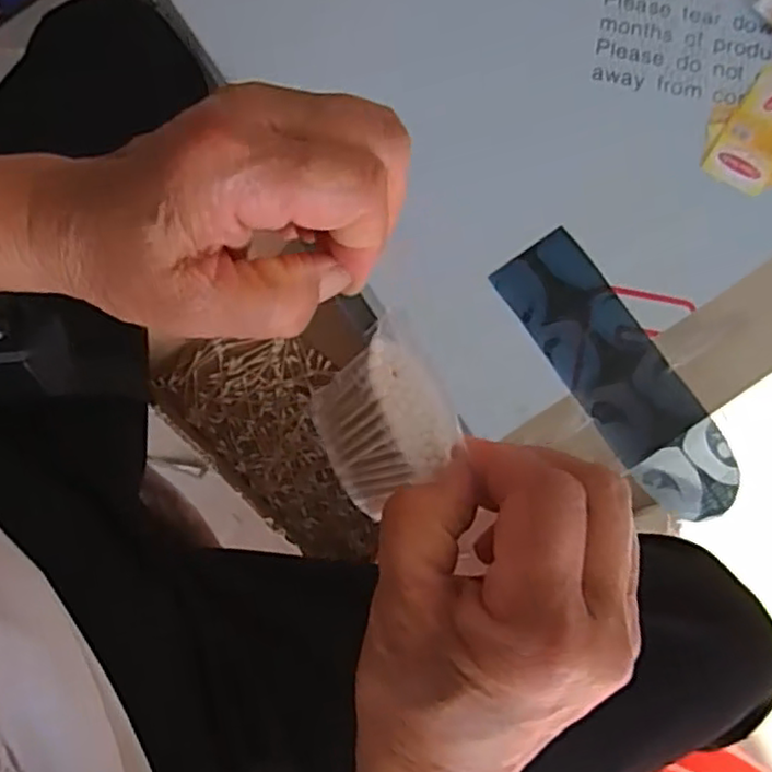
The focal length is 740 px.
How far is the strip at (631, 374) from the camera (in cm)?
45.1
